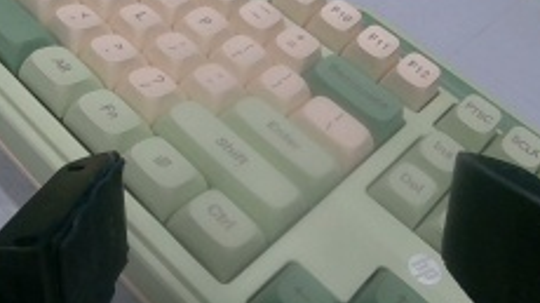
Toward the keyboard at pixel (113, 22), how far does the Ctrl key at pixel (210, 224) need to go in each camera direction: left/right, up/down, forward/back? Round it.
left: 4 centimetres; up: 7 centimetres; forward: 4 centimetres
Without touching the camera, which way should the green space bar be moved sideways so that it's centred horizontally in the frame?
right
Is the Ctrl key too big across to fit between gripper fingers set to 3.8 centimetres? True or false?
false
Down or up in the picture: which way must the Ctrl key go to end up at the green space bar?
up
